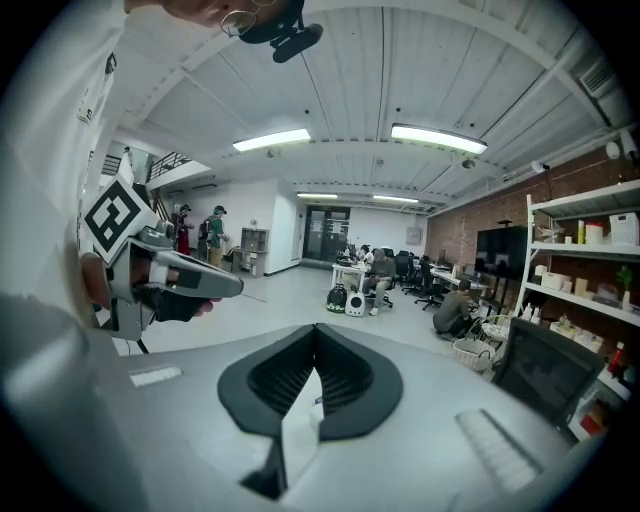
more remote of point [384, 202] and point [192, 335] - Point [384, 202].
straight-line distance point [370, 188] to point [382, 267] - 7.6 ft.
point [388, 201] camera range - 14.0 ft.
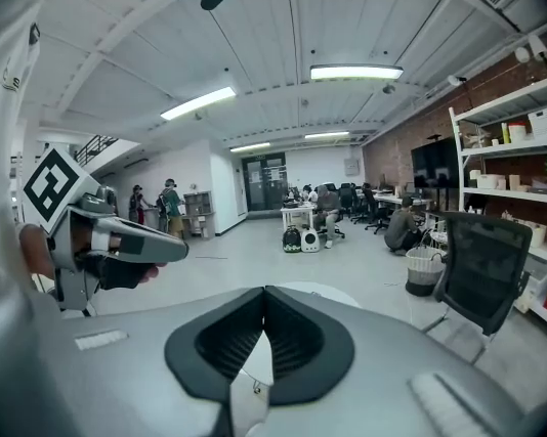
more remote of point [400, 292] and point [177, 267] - Point [177, 267].
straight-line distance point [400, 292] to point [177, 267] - 9.9 ft.
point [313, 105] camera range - 8.9 ft.
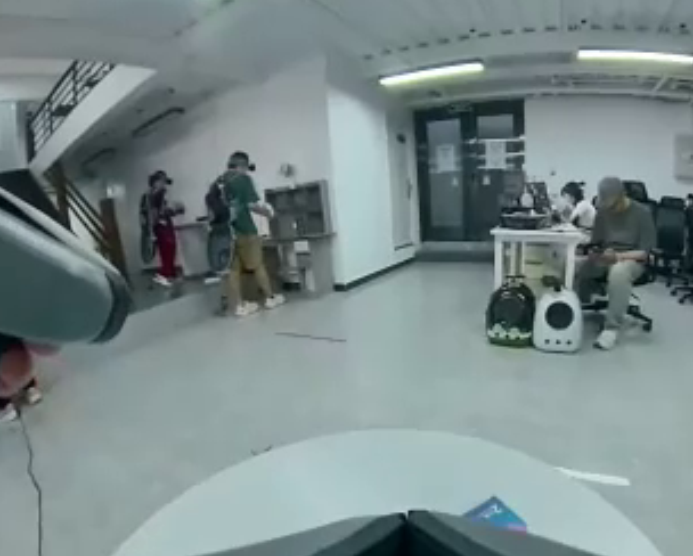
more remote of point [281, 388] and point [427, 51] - Point [427, 51].
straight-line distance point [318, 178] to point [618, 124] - 13.3 ft.
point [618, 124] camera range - 12.3 ft.
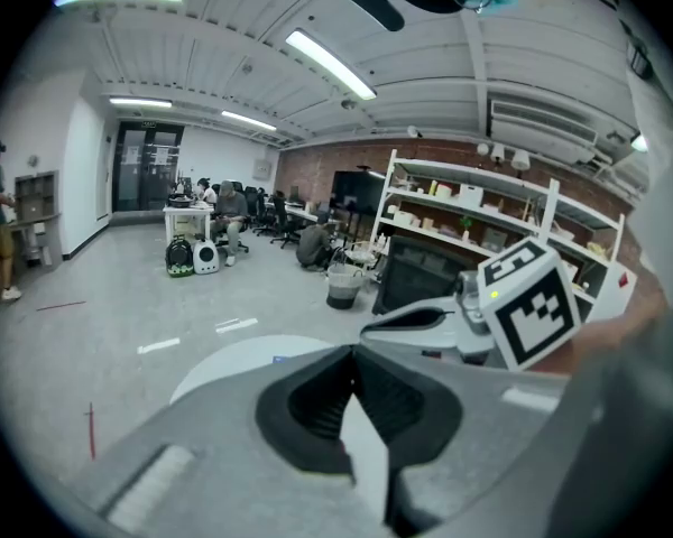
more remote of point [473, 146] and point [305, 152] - Point [305, 152].
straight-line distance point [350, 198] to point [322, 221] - 2.3 ft.
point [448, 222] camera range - 6.7 ft.
